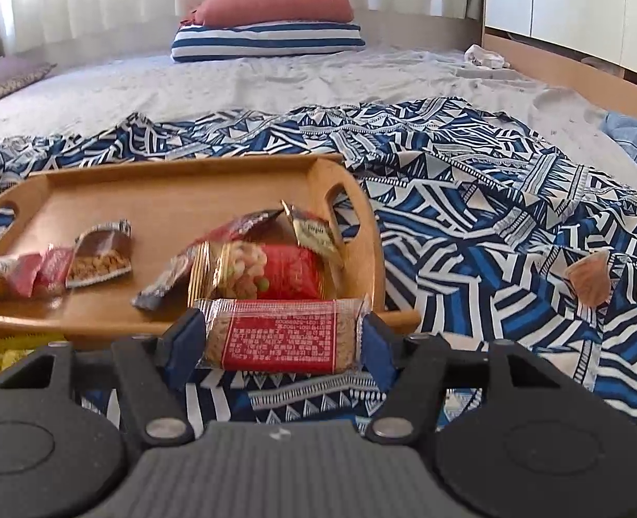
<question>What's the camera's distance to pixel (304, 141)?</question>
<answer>51.4 centimeters</answer>
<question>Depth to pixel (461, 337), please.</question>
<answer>23.4 centimeters</answer>
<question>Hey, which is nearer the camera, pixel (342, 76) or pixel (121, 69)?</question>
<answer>pixel (342, 76)</answer>
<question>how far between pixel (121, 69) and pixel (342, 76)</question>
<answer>78.6 centimeters</answer>
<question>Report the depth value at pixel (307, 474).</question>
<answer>4.9 centimeters</answer>
